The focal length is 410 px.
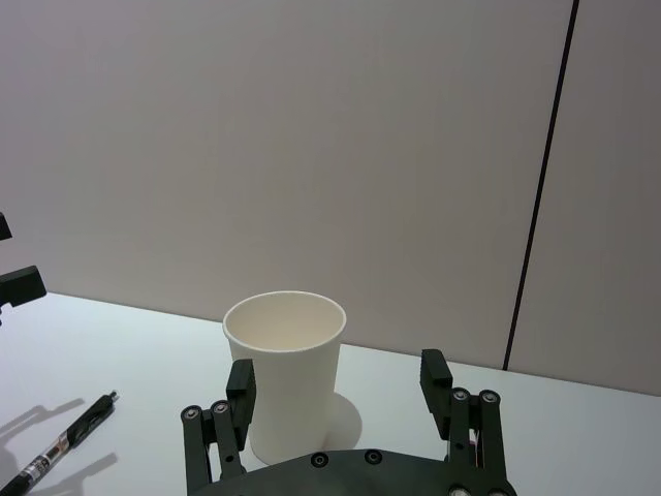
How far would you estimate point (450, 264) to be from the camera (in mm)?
396

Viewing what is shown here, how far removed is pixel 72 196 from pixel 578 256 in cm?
56.3

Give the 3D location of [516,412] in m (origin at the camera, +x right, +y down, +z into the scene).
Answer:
(0.169, 0.148, 0.362)

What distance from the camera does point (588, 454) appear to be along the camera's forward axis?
321 millimetres

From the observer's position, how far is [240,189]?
434 millimetres

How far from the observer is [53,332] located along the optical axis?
478 millimetres

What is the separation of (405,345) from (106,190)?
0.392 metres

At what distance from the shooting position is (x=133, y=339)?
0.467 m

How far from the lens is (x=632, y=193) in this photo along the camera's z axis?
0.333m

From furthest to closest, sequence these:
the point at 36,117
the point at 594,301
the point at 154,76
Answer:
the point at 36,117 → the point at 154,76 → the point at 594,301

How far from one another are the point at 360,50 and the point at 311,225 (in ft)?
0.565

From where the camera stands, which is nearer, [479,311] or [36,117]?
[479,311]

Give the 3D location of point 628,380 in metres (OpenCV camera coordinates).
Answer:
(0.285, 0.126, 0.382)

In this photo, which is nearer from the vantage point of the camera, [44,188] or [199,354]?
[199,354]

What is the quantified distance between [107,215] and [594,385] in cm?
56.6

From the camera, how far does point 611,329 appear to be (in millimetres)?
372

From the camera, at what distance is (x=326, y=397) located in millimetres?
299

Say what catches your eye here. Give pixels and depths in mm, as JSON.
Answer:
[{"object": "cup", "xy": [292, 393], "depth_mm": 273}]
